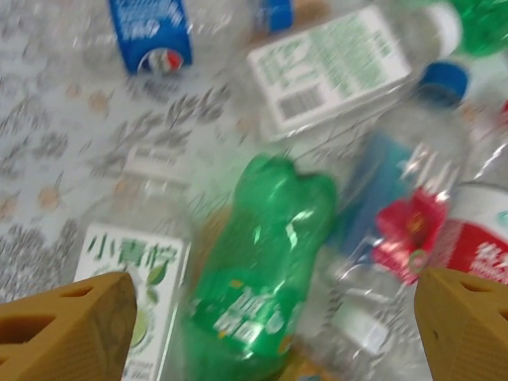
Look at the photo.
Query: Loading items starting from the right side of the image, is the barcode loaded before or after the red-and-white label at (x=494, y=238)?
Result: After.
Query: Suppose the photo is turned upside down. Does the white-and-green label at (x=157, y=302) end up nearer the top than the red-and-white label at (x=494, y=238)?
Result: Yes.
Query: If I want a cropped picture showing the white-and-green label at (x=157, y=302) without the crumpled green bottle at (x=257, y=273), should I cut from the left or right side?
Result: Right.
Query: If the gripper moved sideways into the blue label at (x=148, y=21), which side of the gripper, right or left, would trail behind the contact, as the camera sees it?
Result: Right.
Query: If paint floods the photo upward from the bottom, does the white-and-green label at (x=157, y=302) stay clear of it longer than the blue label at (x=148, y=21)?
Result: No.
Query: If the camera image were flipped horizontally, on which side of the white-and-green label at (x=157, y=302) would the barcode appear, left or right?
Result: Left.
